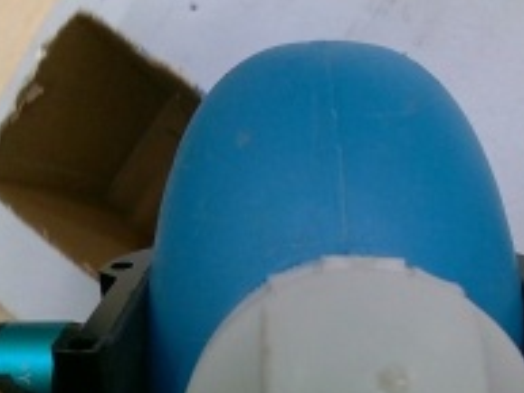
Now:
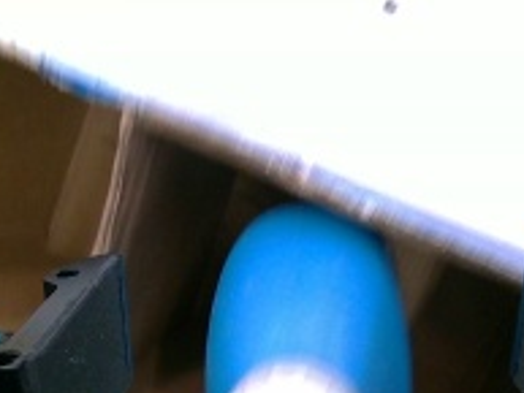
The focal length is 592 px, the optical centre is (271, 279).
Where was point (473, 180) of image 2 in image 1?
hidden
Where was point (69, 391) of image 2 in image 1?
on the gripper
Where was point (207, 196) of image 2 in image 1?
hidden
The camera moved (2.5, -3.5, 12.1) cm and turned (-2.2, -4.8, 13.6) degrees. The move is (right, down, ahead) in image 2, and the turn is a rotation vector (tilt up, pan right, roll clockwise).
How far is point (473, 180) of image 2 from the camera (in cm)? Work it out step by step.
Match in image 1: hidden, so can't triangulate
Depth ≈ 29.0 cm
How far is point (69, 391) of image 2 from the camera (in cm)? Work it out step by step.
Match in image 1: it moves with the camera, so can't triangulate
Depth ≈ 8.0 cm
